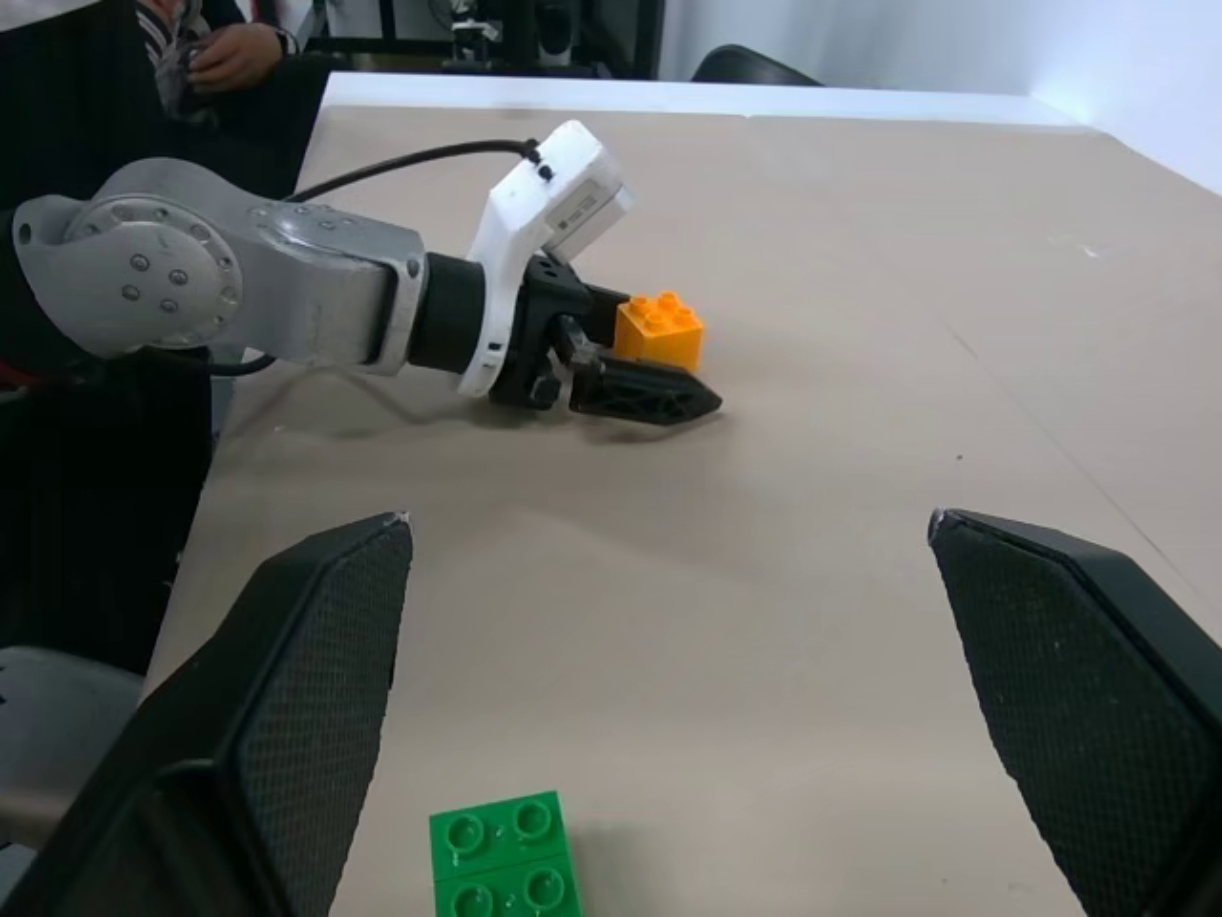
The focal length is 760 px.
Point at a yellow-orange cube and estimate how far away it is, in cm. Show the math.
Pixel: (659, 329)
Opposite edges: (617, 318), (702, 336)
Span in pixels = √((702 − 617)² + (336 − 318)²) = 87 px
Real span ≈ 4.0 cm
Depth = focal length × real span ÷ span in pixels = 760 × 4.0 ÷ 87 = 34.9 cm
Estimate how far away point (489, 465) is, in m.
0.32
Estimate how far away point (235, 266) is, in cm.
25.7
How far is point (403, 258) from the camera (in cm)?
28.4
